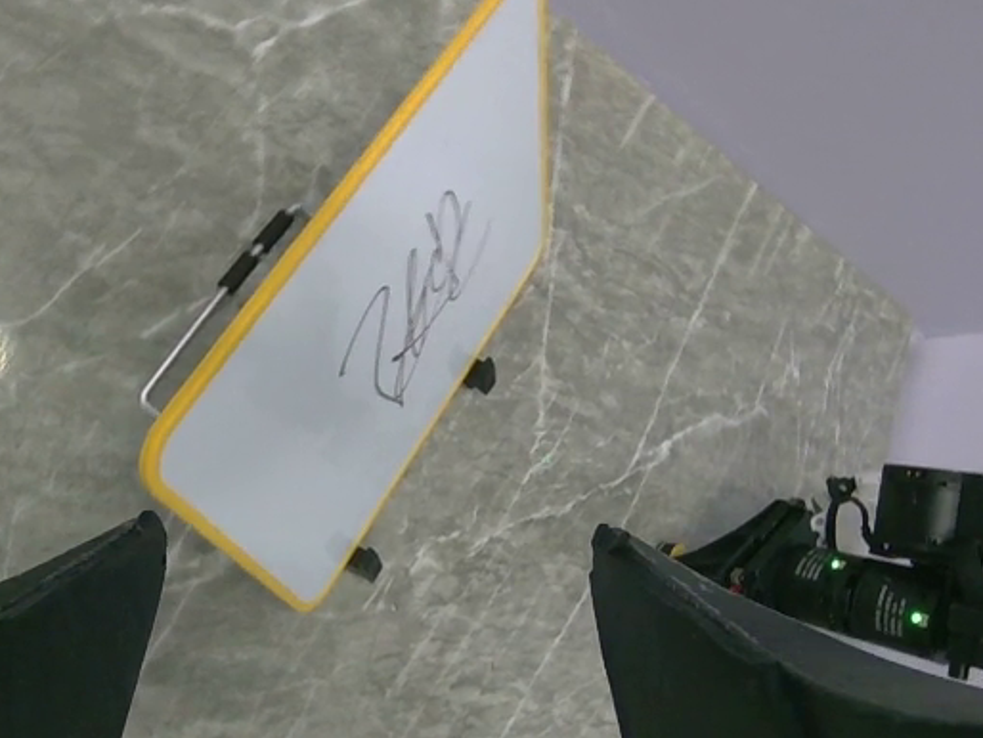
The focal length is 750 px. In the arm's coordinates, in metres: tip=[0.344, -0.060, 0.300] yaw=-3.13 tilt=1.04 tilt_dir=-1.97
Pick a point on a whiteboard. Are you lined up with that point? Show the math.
Whiteboard: at (278, 452)
Spot straight below the gripper: (90, 496)
Gap right in the picture ≈ 0.056 m
Gap up in the picture ≈ 0.022 m
Picture right, in the arm's axes = (cos(yaw), sin(yaw)) = (cos(-3.13), sin(-3.13)) = (-1.000, -0.012)
Picture up, in the arm's axes = (-sin(yaw), cos(yaw)) = (0.012, -1.000)
Move = gap right * picture right + gap up * picture up = 0.056 * (-1.000, -0.012) + 0.022 * (0.012, -1.000) = (-0.056, -0.023) m
Goal = tip + move = (0.344, -0.060) + (-0.056, -0.023) = (0.288, -0.083) m
Distance to move = sqrt((-0.056)^2 + (-0.023)^2) = 0.061 m
Lined up (within 0.02 m)? 0.061 >= 0.02, so no
